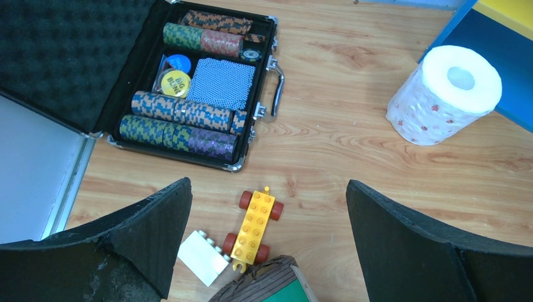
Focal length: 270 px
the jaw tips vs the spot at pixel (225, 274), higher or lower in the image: Higher.
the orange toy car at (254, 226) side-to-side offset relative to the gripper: 2 centimetres left.
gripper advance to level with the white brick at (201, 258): 4 centimetres.
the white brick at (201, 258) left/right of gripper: Left.
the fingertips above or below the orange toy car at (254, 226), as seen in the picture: Above.
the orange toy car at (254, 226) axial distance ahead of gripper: 8 centimetres.
